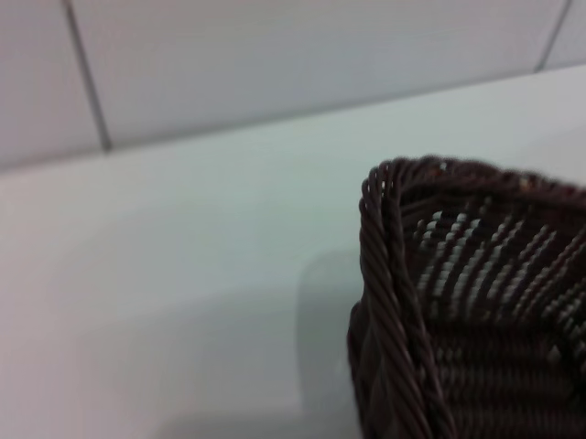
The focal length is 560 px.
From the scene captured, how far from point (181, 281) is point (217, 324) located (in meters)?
0.043

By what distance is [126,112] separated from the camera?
471 millimetres

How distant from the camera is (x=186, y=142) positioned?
0.486 meters

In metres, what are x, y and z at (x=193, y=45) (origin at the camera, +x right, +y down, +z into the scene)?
(-0.073, -0.139, 0.440)

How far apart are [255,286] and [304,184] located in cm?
10.2

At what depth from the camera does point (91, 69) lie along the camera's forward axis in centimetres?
42.9

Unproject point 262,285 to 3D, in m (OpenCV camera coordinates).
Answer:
(-0.017, 0.043, 0.375)

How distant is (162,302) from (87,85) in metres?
0.190

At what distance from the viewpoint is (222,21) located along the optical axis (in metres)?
0.431

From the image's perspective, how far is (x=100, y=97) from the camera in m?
0.451

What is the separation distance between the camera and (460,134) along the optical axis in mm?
481

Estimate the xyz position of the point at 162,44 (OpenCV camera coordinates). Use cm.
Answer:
(-9.5, -13.7, 43.1)

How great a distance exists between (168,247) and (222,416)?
129mm

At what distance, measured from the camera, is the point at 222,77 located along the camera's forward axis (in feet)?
1.546

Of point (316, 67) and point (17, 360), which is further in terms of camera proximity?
point (316, 67)

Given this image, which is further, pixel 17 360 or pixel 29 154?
pixel 29 154

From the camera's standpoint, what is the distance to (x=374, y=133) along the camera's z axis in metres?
0.483

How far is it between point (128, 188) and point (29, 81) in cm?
10.6

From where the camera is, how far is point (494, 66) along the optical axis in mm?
551

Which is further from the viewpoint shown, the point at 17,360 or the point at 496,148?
the point at 496,148

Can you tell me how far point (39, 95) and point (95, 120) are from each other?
0.048 meters
